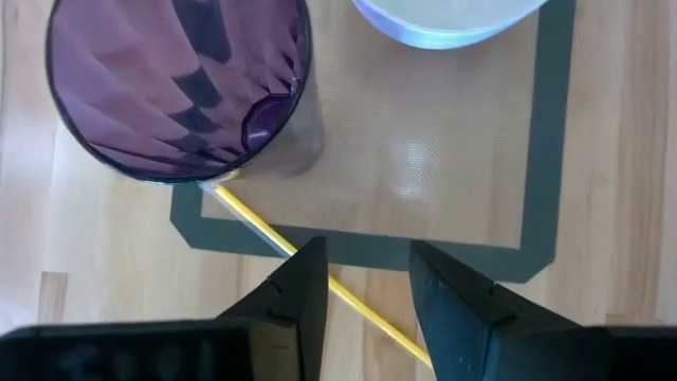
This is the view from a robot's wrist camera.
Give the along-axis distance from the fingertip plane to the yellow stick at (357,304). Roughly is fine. Still 17 cm.
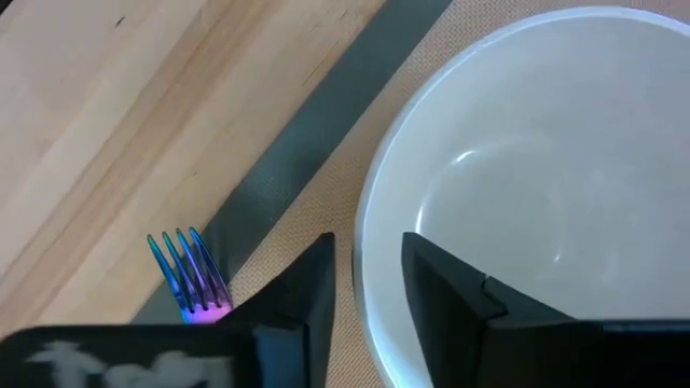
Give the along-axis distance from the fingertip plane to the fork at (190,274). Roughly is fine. Still 4 cm.
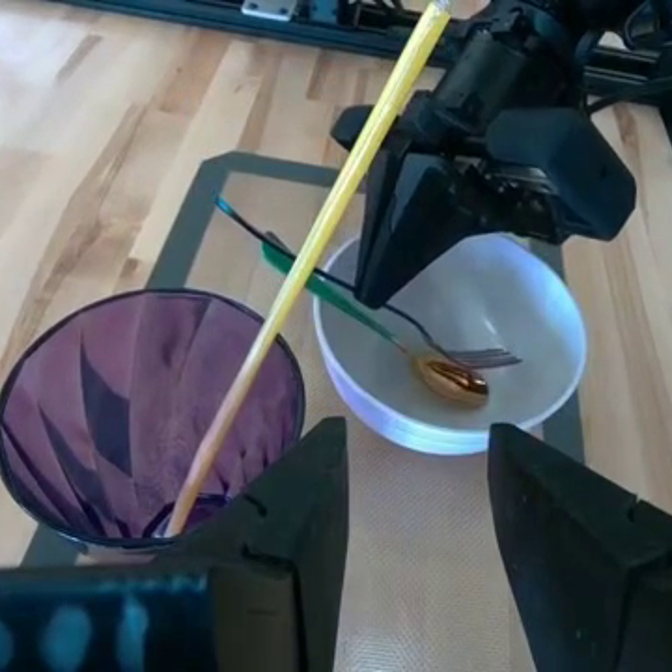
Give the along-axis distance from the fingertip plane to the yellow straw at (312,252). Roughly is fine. Still 8 cm.
